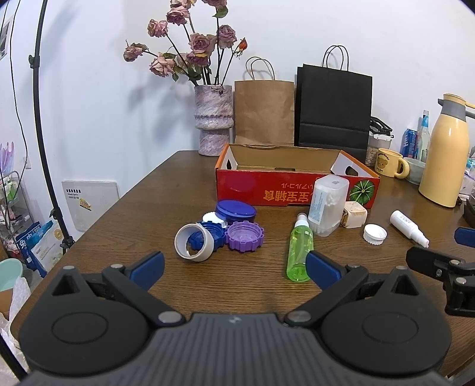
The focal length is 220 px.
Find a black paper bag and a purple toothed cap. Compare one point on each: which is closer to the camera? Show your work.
Black paper bag: at (334, 101), depth ≈ 61.5 cm
Purple toothed cap: at (245, 236), depth ≈ 30.0 cm
Comparison: 30.0 < 61.5
Answer: purple toothed cap
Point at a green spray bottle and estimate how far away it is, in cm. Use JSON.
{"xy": [300, 236], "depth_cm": 27.9}
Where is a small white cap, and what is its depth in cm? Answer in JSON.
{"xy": [375, 235], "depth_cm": 29.5}
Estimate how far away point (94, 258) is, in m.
0.264
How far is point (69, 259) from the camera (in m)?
0.253
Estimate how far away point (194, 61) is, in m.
0.529
